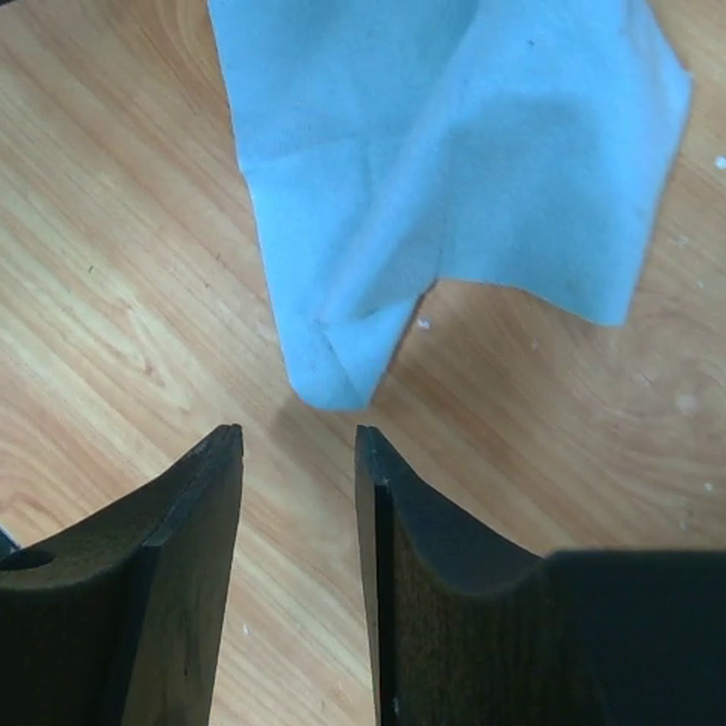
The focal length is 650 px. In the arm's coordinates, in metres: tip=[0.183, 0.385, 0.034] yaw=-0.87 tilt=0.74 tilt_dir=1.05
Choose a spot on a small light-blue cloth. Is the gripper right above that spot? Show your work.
Small light-blue cloth: at (459, 127)
Spot straight below the gripper: (317, 426)
Offset right in the image: about 0.035 m
Offset up in the image: about 0.067 m
Image right, in the arm's axes = (cos(yaw), sin(yaw)) = (cos(-0.87), sin(-0.87)) = (0.645, -0.764)
Image up, in the arm's axes = (-sin(yaw), cos(yaw)) = (0.764, 0.645)
Move = offset right * image right + offset up * image up = 0.035 * (0.645, -0.764) + 0.067 * (0.764, 0.645) = (0.074, 0.016) m
Target = tip + move = (0.183, 0.385) + (0.074, 0.016) = (0.257, 0.401) m
Distance to move = sqrt(0.074^2 + 0.016^2) = 0.076 m
Lined up (within 0.02 m)? 0.076 >= 0.02, so no
